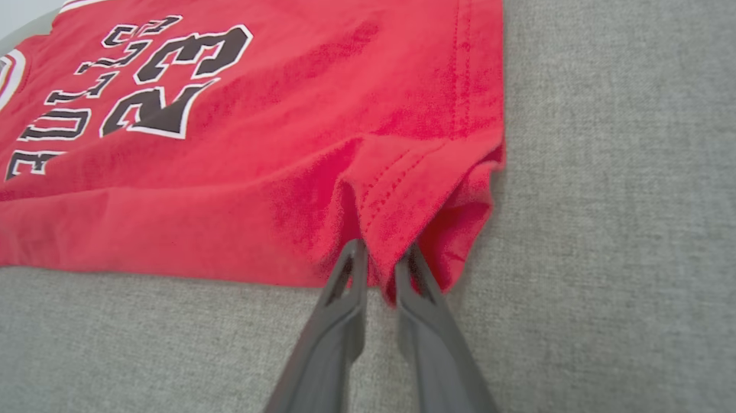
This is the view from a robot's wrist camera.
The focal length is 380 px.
farther one between the surface at (x=726, y=59) and the surface at (x=158, y=184)	the surface at (x=158, y=184)
farther item, the surface at (x=179, y=185) vs the surface at (x=231, y=389)	the surface at (x=179, y=185)
camera-to-surface at (x=105, y=241) distance	16 cm
the surface at (x=301, y=201) camera distance	13 cm
the surface at (x=128, y=301) depth	15 cm
